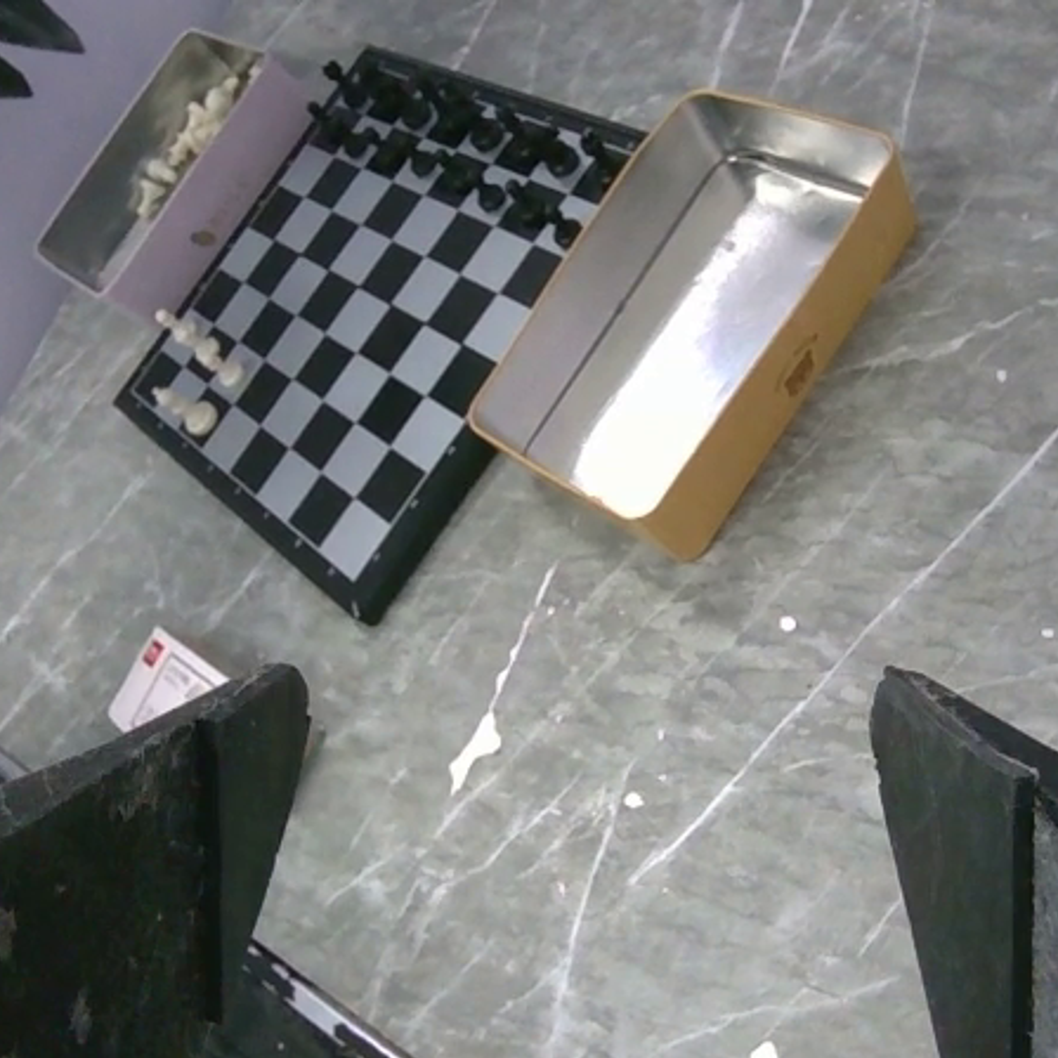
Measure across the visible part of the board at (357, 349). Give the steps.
Real size ≈ 28.0 cm
Endpoints: (242, 516), (532, 97)
Size in pixels = √((532 − 242)² + (516 − 97)²) = 510 px
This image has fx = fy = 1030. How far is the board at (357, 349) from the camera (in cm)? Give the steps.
Distance = focal length × real size / size in pixels = 1030 × 28.0 / 510 = 56.5 cm
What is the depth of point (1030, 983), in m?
0.09
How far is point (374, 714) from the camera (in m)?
0.49
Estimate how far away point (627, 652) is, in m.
0.44
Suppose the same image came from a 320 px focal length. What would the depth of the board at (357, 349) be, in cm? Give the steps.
Distance = focal length × real size / size in pixels = 320 × 28.0 / 510 = 17.6 cm
